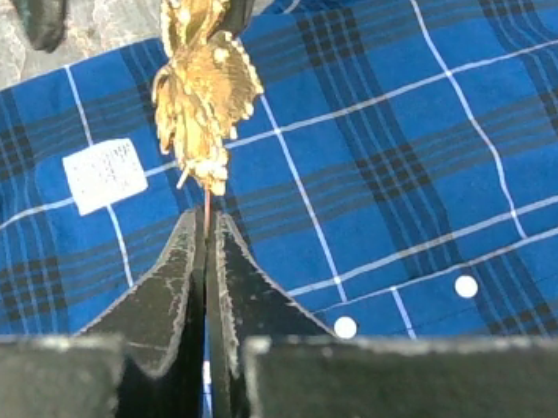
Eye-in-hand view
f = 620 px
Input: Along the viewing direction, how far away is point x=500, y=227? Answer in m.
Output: approximately 0.401 m
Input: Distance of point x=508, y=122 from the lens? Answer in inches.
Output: approximately 16.2 in
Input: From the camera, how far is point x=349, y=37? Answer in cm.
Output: approximately 42.9 cm
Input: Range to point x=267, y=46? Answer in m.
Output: approximately 0.428 m
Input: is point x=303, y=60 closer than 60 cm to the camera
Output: yes
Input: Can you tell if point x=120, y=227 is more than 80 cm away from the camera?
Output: no
